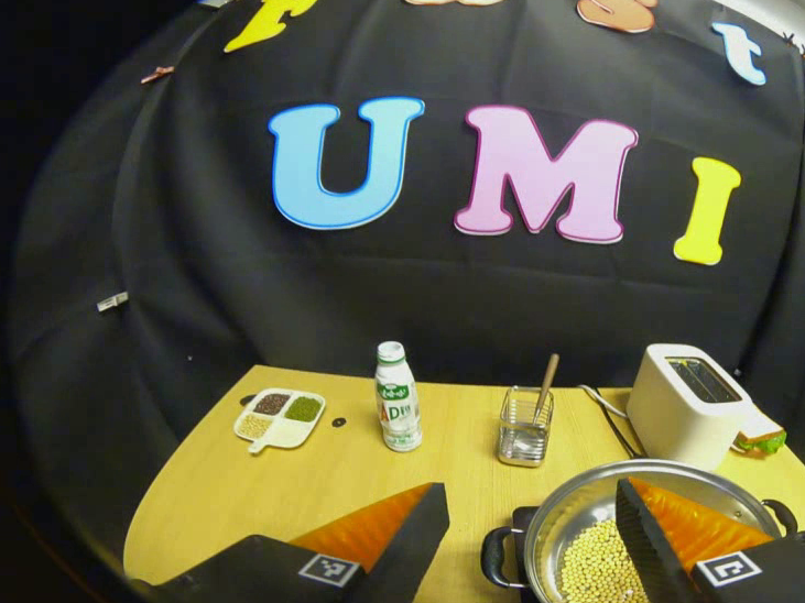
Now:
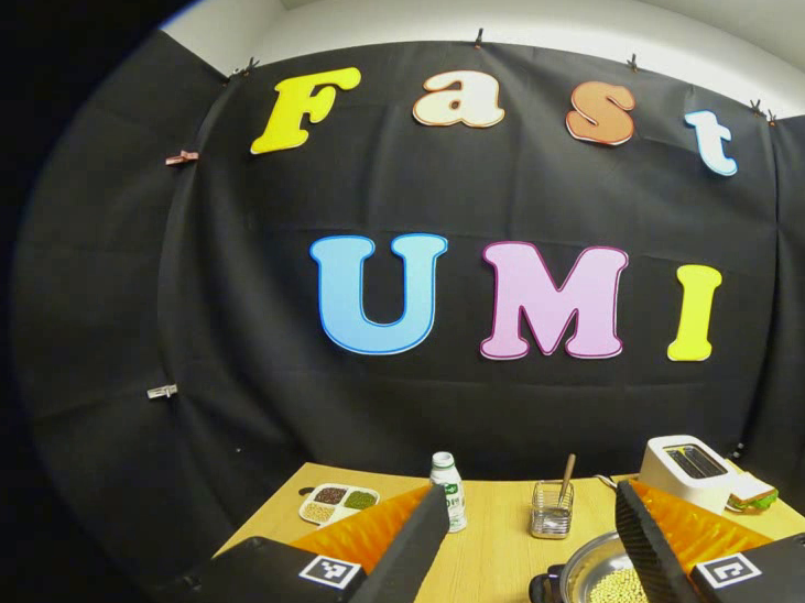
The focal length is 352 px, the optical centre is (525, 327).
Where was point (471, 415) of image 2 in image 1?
[439, 302]
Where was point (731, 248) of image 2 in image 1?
[753, 154]
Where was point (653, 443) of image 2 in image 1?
[653, 351]
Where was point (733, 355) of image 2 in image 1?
[745, 267]
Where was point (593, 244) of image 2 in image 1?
[597, 117]
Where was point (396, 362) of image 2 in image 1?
[355, 238]
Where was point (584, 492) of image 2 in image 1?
[566, 406]
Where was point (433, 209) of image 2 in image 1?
[412, 76]
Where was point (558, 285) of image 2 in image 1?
[553, 155]
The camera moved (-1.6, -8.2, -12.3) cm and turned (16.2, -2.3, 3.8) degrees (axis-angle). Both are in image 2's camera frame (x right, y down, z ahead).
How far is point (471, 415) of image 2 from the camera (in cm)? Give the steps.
Same point in image 1: (439, 302)
Lens distortion: too large to triangulate
Estimated depth ≈ 82.8 cm
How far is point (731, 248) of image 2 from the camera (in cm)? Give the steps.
Same point in image 1: (753, 154)
Lens distortion: too large to triangulate
Estimated depth ≈ 85.1 cm
